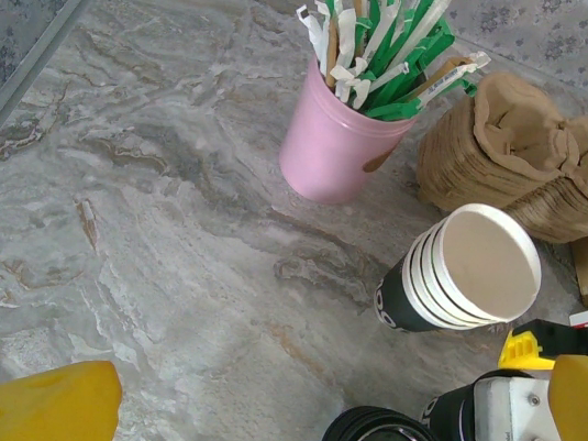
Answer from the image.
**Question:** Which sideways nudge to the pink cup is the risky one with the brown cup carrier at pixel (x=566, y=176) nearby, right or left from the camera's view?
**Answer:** Right

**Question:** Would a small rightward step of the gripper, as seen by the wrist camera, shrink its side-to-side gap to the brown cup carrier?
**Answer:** Yes

